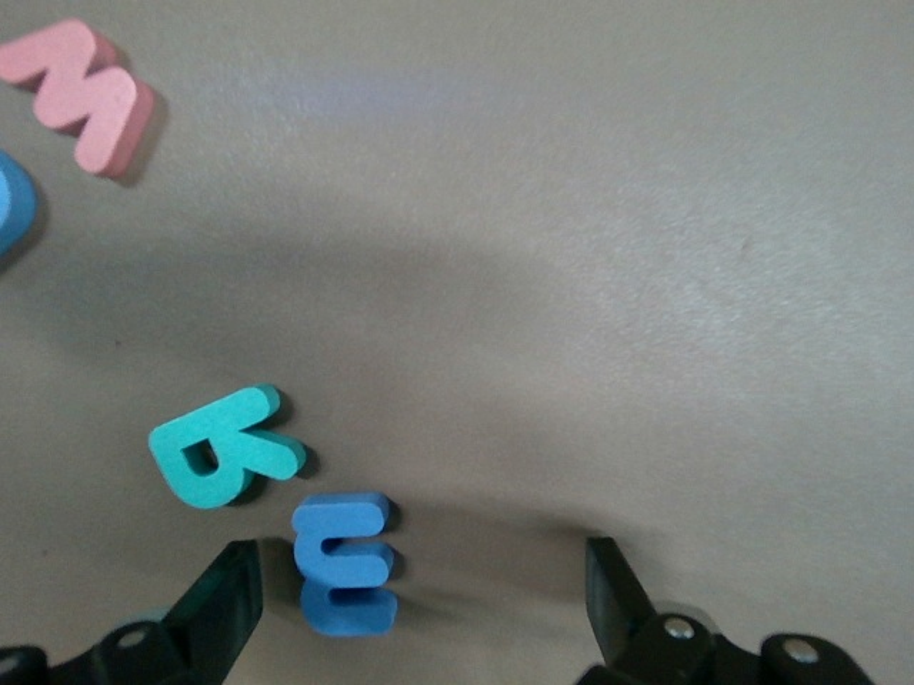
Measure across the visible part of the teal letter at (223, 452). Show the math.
True size ≈ 2.9 cm
Edge pixels: (164, 479), (271, 431)
Size in the image = sqrt((271 - 164)^2 + (479 - 431)^2) = 117 px
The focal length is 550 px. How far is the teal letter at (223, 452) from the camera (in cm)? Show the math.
Distance from the camera = focal length * true size / size in the image = 550 * 2.9 / 117 = 13.6 cm
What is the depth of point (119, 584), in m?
0.152
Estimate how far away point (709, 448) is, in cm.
14.1
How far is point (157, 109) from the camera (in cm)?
13.8
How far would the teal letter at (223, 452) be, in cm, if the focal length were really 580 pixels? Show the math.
Distance from the camera = focal length * true size / size in the image = 580 * 2.9 / 117 = 14.4 cm
